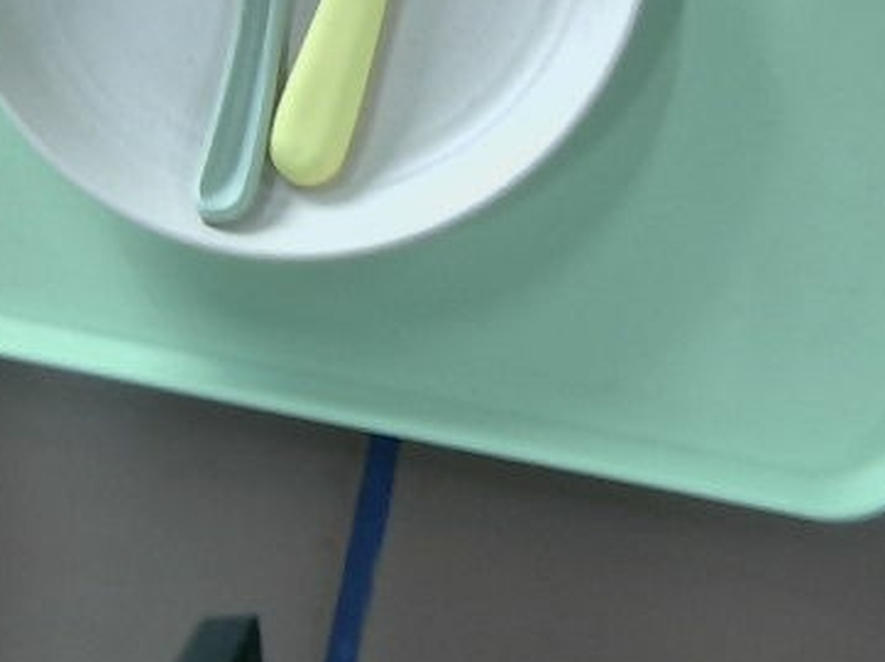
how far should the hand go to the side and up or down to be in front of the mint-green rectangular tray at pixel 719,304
right: 1.8 inches; up: 0.7 inches
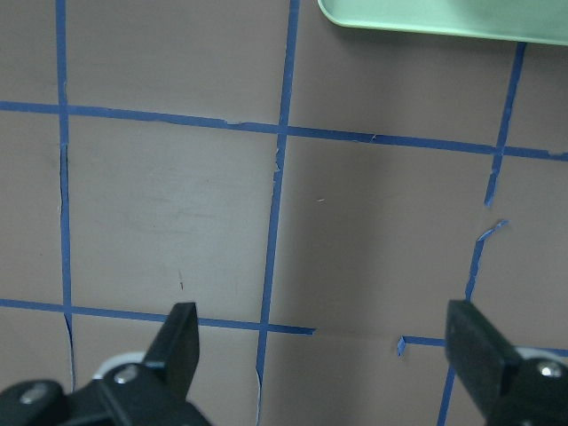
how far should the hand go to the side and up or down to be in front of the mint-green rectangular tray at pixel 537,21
right: 9.2 inches; up: 6.9 inches
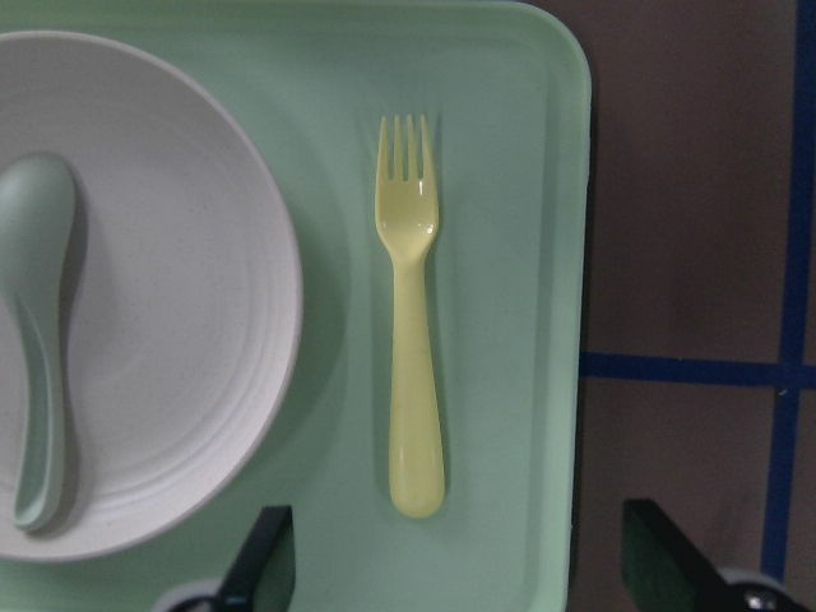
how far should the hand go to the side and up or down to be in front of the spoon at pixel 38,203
left: 6.2 inches; up: 3.6 inches
